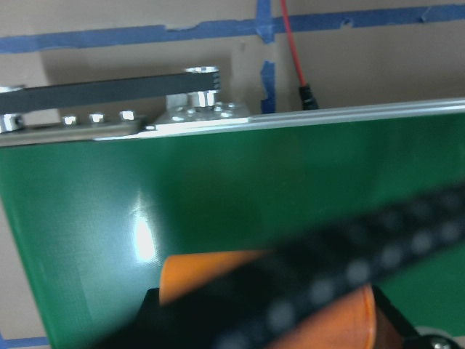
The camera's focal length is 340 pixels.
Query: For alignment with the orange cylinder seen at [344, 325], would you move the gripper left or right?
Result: right
